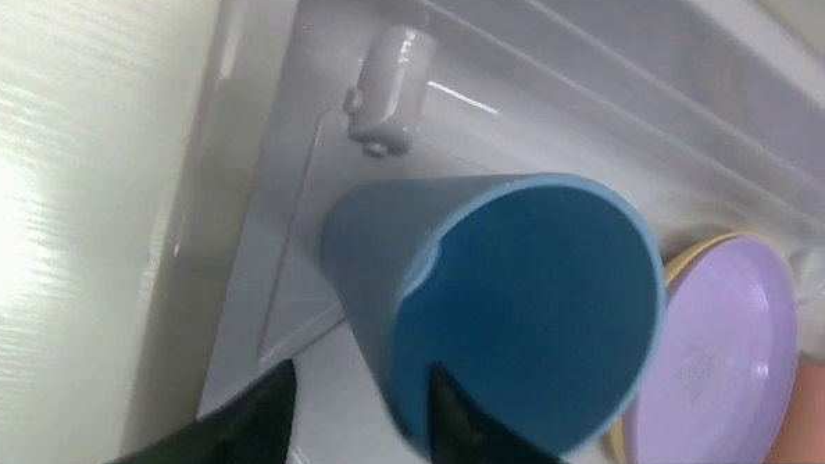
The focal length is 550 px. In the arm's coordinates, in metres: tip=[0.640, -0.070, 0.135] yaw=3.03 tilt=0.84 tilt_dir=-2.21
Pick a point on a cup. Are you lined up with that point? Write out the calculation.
Cup: at (521, 284)
Spot straight below the gripper: (252, 306)
Error right in the image ≈ 0.083 m
Error up in the image ≈ 0.013 m
Image right, in the arm's axes = (cos(yaw), sin(yaw)) = (cos(3.03), sin(3.03)) = (-0.994, 0.111)
Image up, in the arm's axes = (-sin(yaw), cos(yaw)) = (-0.111, -0.994)
Move = error right * image right + error up * image up = 0.083 * (-0.994, 0.111) + 0.013 * (-0.111, -0.994) = (-0.084, -0.004) m
Goal = tip + move = (0.640, -0.070) + (-0.084, -0.004) = (0.556, -0.074) m
Distance to move = sqrt((-0.084)^2 + (-0.004)^2) = 0.084 m
Lined up (within 0.02 m)? 0.084 >= 0.02, so no
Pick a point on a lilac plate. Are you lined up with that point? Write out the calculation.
Lilac plate: at (709, 409)
Spot straight below the gripper: (252, 306)
Error right in the image ≈ 0.343 m
Error up in the image ≈ -0.107 m
Image right, in the arm's axes = (cos(yaw), sin(yaw)) = (cos(3.03), sin(3.03)) = (-0.994, 0.111)
Image up, in the arm's axes = (-sin(yaw), cos(yaw)) = (-0.111, -0.994)
Move = error right * image right + error up * image up = 0.343 * (-0.994, 0.111) + (-0.107) * (-0.111, -0.994) = (-0.329, 0.144) m
Goal = tip + move = (0.640, -0.070) + (-0.329, 0.144) = (0.311, 0.074) m
Distance to move = sqrt((-0.329)^2 + 0.144^2) = 0.359 m
Lined up (within 0.02 m)? 0.359 >= 0.02, so no
